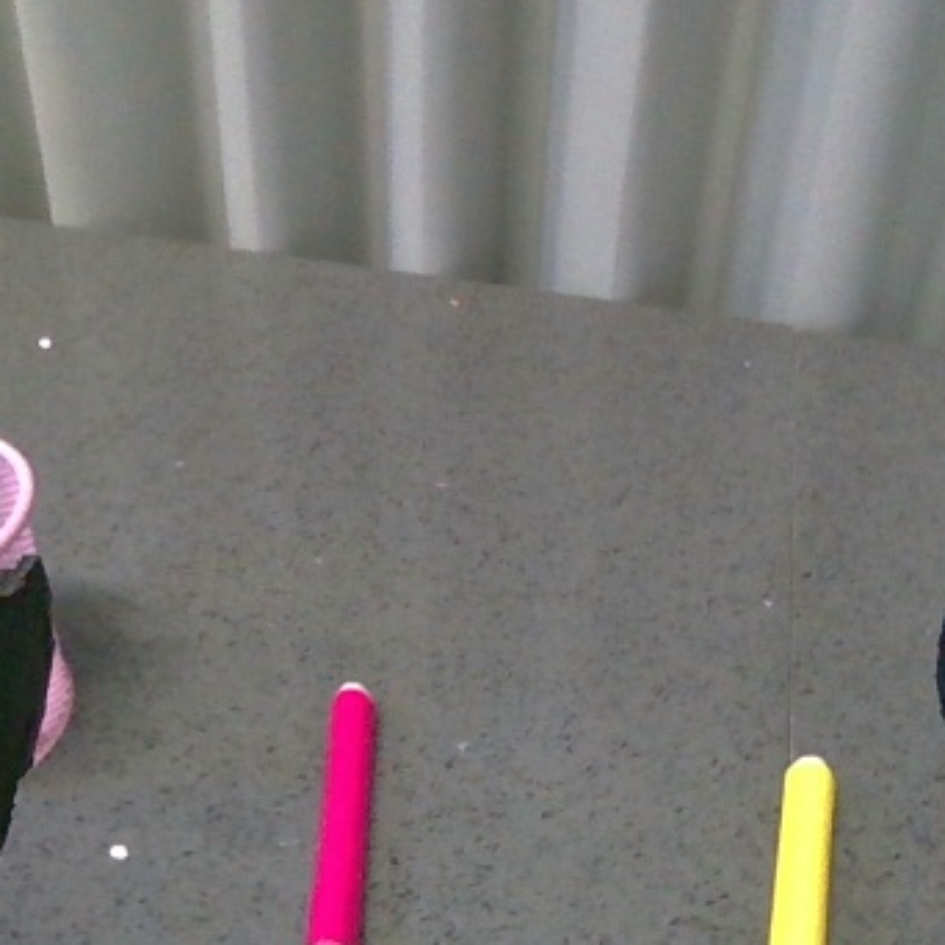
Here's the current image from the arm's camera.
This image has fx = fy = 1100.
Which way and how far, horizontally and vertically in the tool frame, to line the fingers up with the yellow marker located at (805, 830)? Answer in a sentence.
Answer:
Move the gripper 11.7 cm to the right and 22.8 cm down.
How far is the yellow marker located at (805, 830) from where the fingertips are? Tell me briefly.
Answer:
29.7 cm away.
